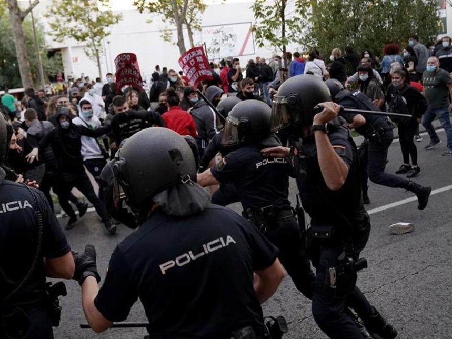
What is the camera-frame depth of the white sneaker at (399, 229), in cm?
666.8
